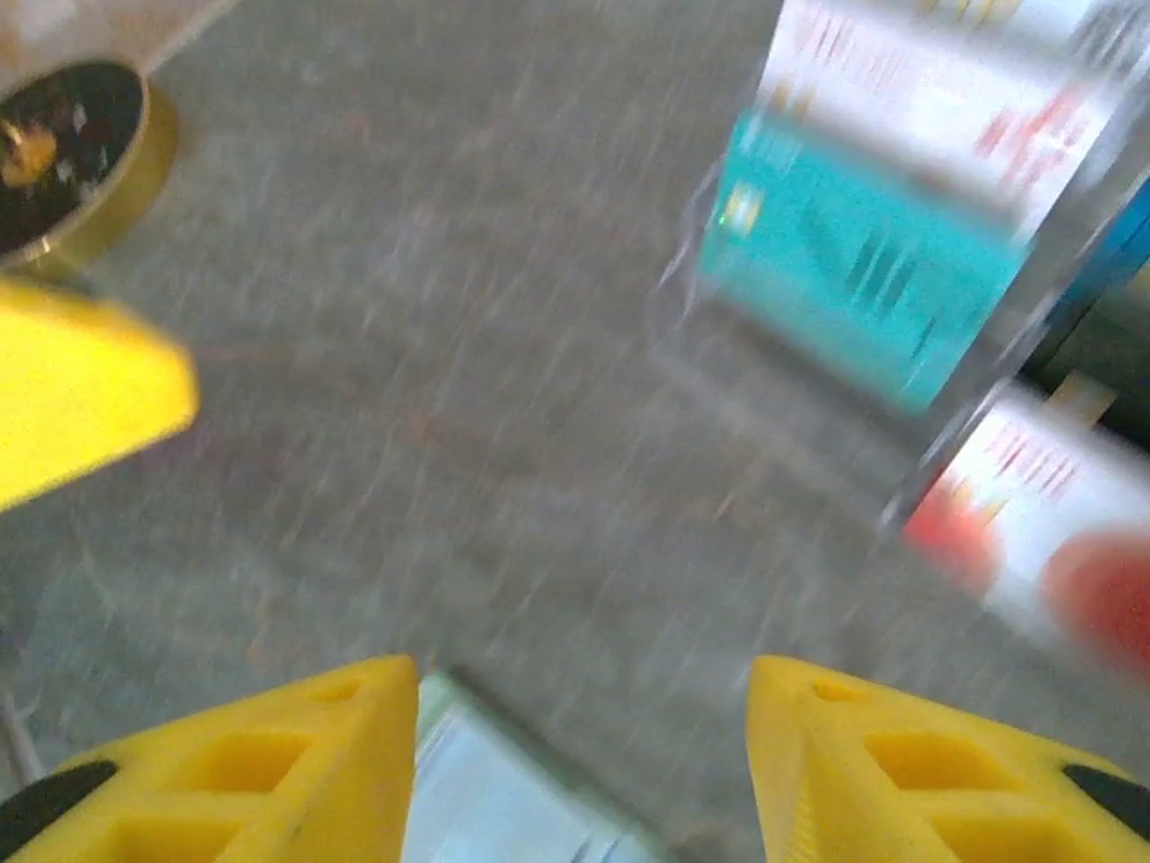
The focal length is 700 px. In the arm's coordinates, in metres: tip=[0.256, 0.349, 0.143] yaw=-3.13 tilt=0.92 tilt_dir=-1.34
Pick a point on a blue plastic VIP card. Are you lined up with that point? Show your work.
Blue plastic VIP card: at (881, 277)
Going straight down, the gripper lands at: (704, 722)
Error right in the image ~ 0.062 m
Error up in the image ~ 0.108 m
Image right, in the arm's axes = (cos(yaw), sin(yaw)) = (cos(-3.13), sin(-3.13)) = (-1.000, -0.012)
Image up, in the arm's axes = (-sin(yaw), cos(yaw)) = (0.012, -1.000)
Move = error right * image right + error up * image up = 0.062 * (-1.000, -0.012) + 0.108 * (0.012, -1.000) = (-0.061, -0.109) m
New position = tip + move = (0.256, 0.349) + (-0.061, -0.109) = (0.195, 0.240) m
Length of the move = sqrt((-0.061)**2 + (-0.109)**2) = 0.125 m
Lined up (within 0.02 m)? 0.125 >= 0.02, so no
